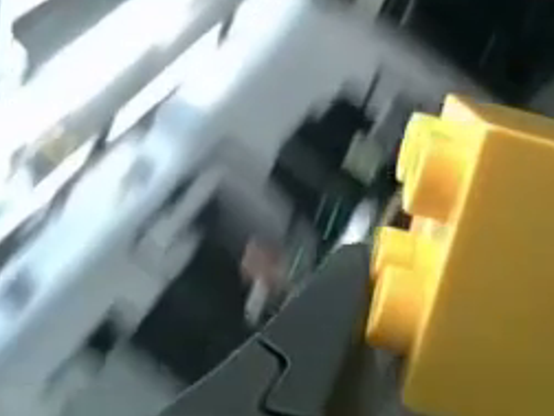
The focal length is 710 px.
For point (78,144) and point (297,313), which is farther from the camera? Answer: point (78,144)
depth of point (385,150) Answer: 4.7 m
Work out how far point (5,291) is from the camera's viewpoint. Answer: 4.9 m
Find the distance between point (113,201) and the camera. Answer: 5.1 m
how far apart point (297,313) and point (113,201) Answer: 5.1 m
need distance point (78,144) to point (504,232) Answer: 4.6 m
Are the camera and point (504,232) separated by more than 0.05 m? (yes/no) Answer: yes
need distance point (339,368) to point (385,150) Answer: 4.7 m
